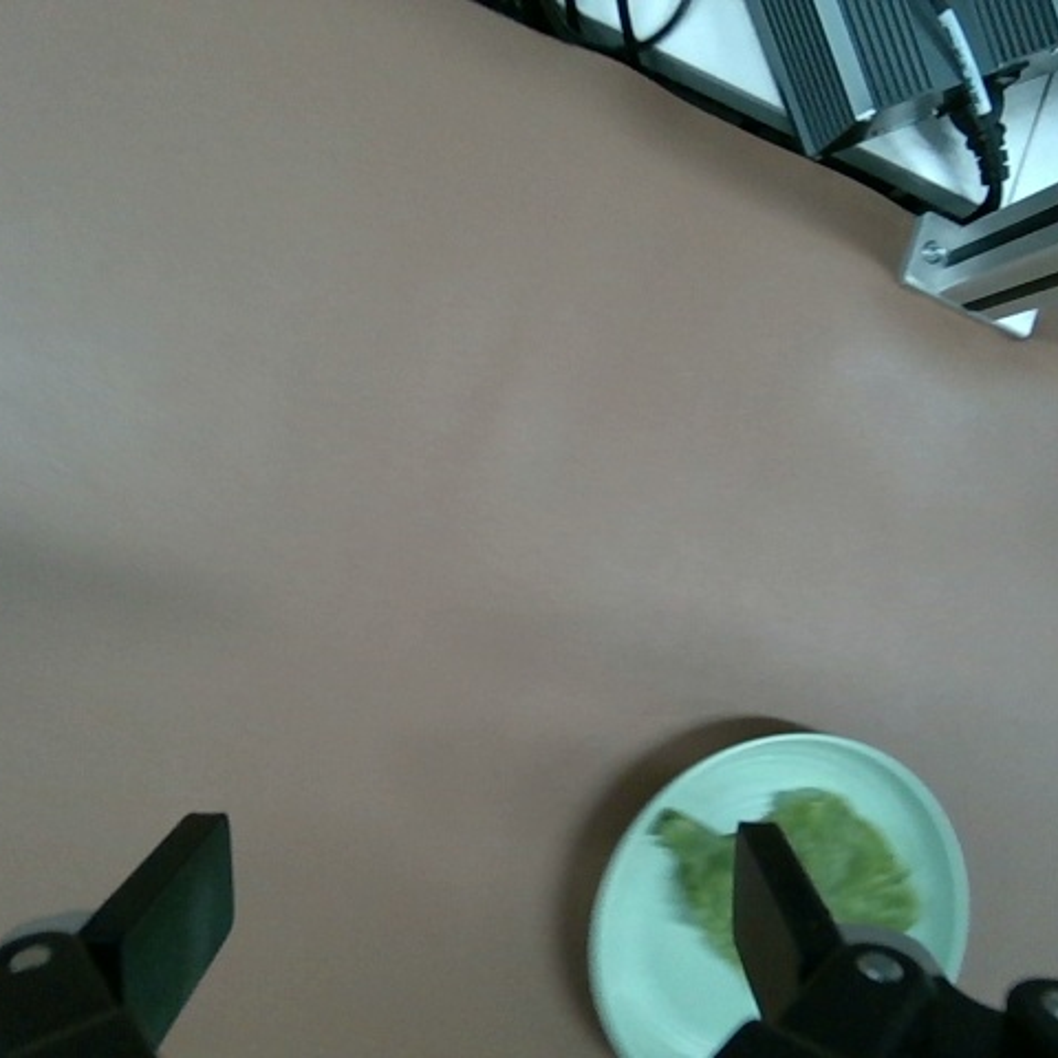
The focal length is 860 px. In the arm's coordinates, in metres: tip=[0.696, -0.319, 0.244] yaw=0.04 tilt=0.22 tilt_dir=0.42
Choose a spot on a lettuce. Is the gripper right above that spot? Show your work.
Lettuce: at (849, 862)
Where the gripper would land: (413, 669)
Error right in the picture ≈ 0.221 m
Error up in the picture ≈ -0.112 m
Picture right, in the arm's axes = (cos(yaw), sin(yaw)) = (cos(0.04), sin(0.04)) = (0.999, 0.040)
Picture up, in the arm's axes = (-sin(yaw), cos(yaw)) = (-0.040, 0.999)
Move = error right × picture right + error up × picture up = 0.221 × (0.999, 0.040) + (-0.112) × (-0.040, 0.999) = (0.225, -0.103) m
New position = tip + move = (0.696, -0.319) + (0.225, -0.103) = (0.921, -0.422) m
Distance to move = √(0.225² + (-0.103)²) = 0.247 m
Lined up (within 0.02 m)? 0.247 ≥ 0.02, so no
